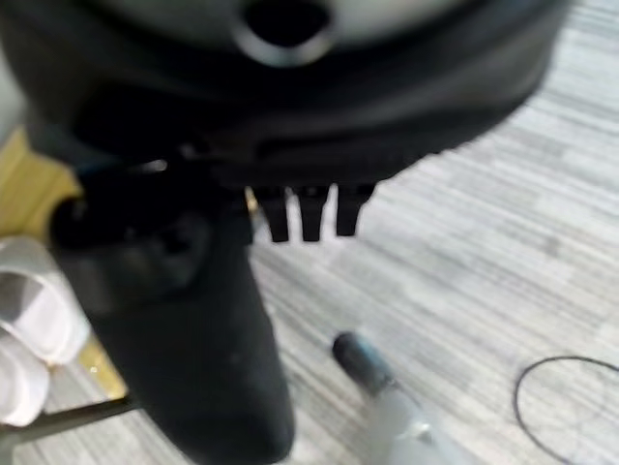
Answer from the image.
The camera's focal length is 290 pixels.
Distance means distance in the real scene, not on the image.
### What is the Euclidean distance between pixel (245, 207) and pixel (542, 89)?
Best guess: 67.8 cm.

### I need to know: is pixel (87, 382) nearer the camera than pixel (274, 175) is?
nope

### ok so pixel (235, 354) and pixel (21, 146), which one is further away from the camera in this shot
Pixel (21, 146), it's more distant.

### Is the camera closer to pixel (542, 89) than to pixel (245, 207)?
nope

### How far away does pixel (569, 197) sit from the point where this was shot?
Its depth is about 46.5 cm.

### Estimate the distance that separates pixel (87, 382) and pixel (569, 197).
Somewhere around 100.9 cm.

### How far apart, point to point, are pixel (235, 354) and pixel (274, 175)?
About 5.0 cm.

